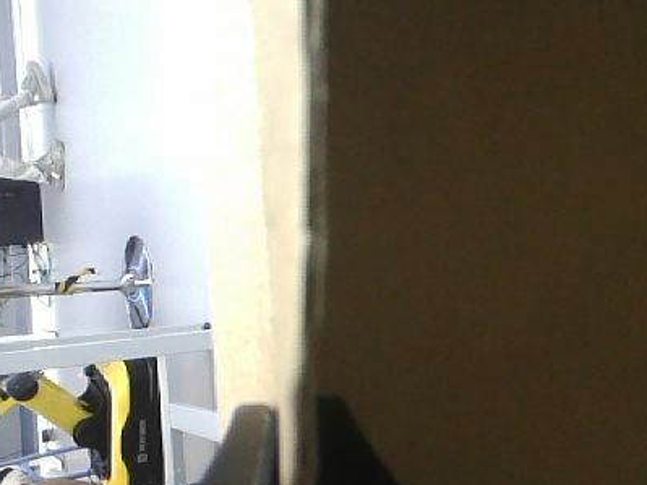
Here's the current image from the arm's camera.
Operator: For this image, determine the depth of the point at (x=26, y=135). Give it in m. Digits only.
Robot: 3.49
Operator: is the point at (x=347, y=445) nearer to camera compared to the point at (x=124, y=166)
Robot: Yes.
Operator: Determine whether the point at (x=347, y=430) or the point at (x=29, y=117) is closer to the camera.
Robot: point at (x=347, y=430)
Operator: Depth estimate for the point at (x=281, y=451), please. Give it in m. Digits only.
Robot: 0.10
Operator: is the point at (x=4, y=208) further away than 2 m from cam
Robot: Yes.
